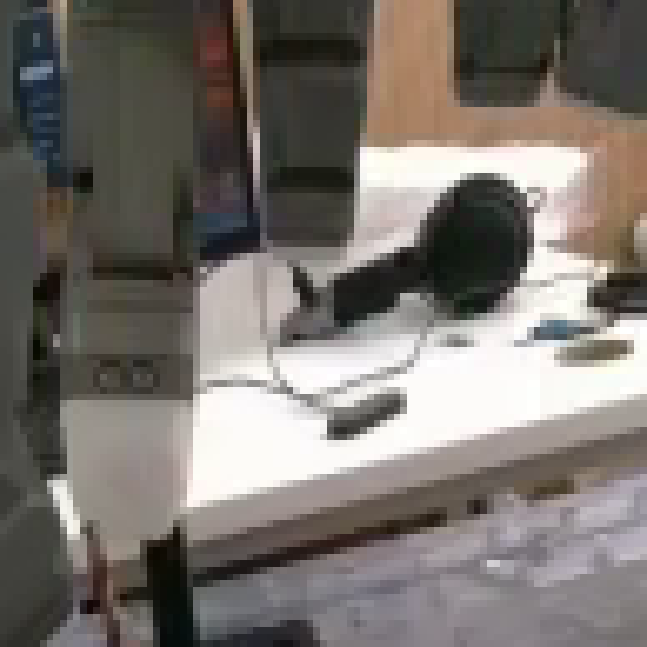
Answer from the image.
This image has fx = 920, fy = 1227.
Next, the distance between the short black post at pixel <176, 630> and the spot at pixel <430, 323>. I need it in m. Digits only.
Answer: 0.692
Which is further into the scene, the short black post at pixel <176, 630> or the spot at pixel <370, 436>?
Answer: spot at pixel <370, 436>
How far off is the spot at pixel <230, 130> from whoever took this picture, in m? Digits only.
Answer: 0.885
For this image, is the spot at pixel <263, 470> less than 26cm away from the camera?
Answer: no
